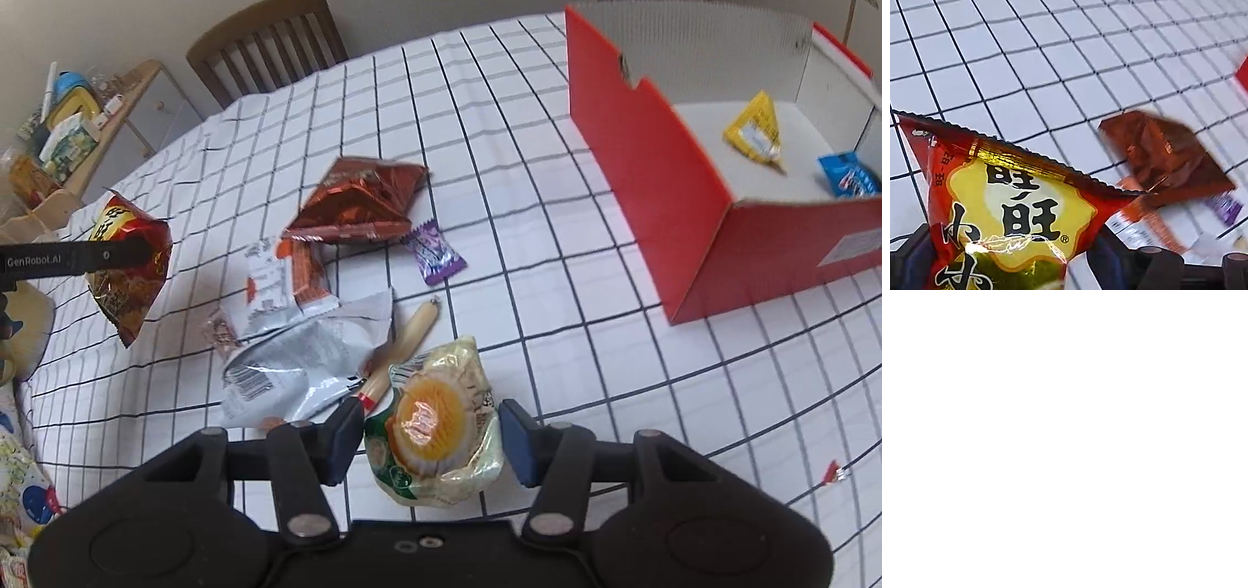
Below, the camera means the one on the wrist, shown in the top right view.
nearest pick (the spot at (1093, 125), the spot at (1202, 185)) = The spot at (1202, 185)
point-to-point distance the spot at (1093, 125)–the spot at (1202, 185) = 4.2 inches
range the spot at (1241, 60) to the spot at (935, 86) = 14.0 inches
